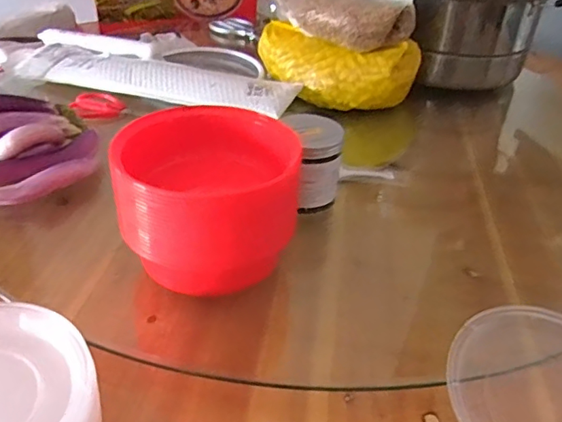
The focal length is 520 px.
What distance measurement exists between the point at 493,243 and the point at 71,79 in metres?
0.702

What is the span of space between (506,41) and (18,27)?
3.060ft

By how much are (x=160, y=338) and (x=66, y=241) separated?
0.622 ft

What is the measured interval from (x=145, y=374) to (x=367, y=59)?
1.893 ft

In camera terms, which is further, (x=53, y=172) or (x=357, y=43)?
(x=357, y=43)

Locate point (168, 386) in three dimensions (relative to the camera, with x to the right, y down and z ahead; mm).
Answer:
(-97, 151, 442)

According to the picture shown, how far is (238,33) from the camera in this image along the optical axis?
1.143 metres

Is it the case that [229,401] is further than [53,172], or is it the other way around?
[53,172]

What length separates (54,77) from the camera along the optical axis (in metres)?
0.892

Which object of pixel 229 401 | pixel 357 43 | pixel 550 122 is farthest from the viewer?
pixel 550 122

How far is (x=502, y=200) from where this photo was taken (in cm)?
70.3

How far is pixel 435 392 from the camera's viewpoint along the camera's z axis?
0.454 m

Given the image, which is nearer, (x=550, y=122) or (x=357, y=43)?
(x=357, y=43)

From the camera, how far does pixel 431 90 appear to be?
0.996 metres

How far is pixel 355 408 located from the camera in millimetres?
442

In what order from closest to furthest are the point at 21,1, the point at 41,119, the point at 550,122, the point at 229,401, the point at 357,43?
1. the point at 229,401
2. the point at 41,119
3. the point at 357,43
4. the point at 550,122
5. the point at 21,1

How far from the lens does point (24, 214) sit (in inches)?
25.02

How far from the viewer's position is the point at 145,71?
0.871 m

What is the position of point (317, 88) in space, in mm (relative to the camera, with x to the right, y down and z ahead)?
(57, -191, 840)

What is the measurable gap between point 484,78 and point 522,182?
30.4 cm

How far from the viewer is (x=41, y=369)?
38.8 cm

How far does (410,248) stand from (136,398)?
0.354 metres

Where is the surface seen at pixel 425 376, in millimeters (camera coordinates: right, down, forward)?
(130, 148, 468)
